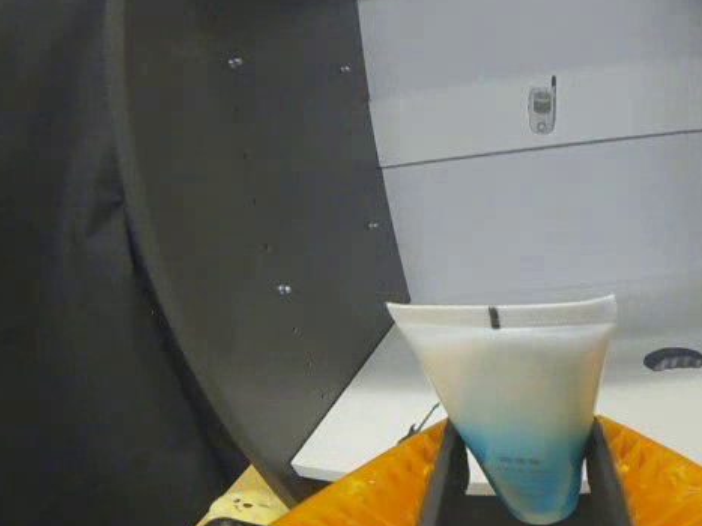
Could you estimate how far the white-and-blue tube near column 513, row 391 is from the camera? 10.2 cm
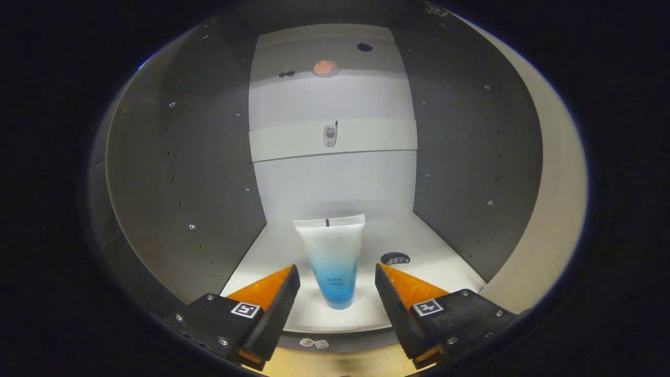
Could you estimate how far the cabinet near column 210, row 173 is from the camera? 18.0 cm
